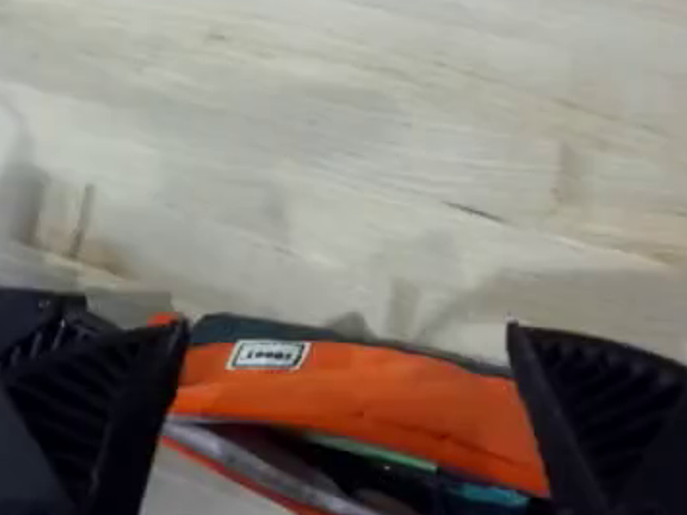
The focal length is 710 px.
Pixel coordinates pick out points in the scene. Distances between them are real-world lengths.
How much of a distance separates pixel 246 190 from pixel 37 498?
289mm

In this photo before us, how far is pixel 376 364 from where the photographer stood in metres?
0.32

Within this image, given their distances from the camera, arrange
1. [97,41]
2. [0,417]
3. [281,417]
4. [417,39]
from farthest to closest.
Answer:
[97,41] → [417,39] → [281,417] → [0,417]

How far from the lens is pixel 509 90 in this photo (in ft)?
1.21

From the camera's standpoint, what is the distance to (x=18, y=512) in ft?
0.36

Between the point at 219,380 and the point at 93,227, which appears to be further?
the point at 93,227

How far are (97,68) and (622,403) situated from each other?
36.9cm

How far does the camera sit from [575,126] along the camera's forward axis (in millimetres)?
361

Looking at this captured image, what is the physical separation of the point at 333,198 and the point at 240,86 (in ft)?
0.28

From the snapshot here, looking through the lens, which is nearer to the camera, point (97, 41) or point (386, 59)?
point (386, 59)

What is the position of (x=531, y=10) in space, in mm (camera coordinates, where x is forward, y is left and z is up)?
(372, -97, 128)

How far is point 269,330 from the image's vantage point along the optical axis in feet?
1.19

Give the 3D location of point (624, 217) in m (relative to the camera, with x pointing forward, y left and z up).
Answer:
(0.352, -0.139, 0.020)

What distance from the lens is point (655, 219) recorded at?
0.35m

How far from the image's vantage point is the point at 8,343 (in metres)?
0.29

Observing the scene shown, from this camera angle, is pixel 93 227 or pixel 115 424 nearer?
pixel 115 424

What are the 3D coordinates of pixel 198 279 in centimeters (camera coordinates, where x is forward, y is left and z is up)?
(39.1, 8.0, -1.2)

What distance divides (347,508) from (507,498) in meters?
0.07

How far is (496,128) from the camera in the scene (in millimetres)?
369

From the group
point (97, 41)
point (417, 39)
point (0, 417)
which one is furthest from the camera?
point (97, 41)

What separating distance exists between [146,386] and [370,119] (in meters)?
0.26

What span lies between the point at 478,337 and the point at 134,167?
0.21 metres

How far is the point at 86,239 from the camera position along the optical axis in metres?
0.41
